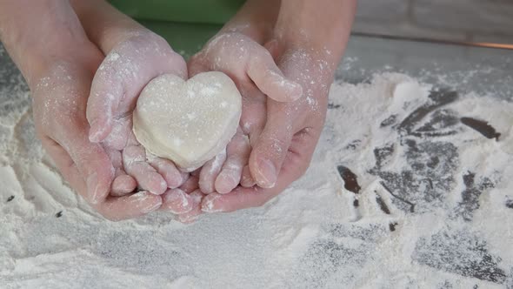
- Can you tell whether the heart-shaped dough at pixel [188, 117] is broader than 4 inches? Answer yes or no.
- No
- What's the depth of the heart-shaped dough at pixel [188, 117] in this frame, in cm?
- Looks like 69.8 centimeters.
